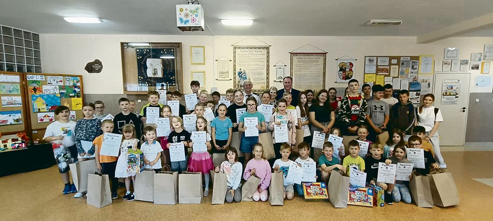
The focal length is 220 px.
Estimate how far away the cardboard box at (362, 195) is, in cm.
270.3
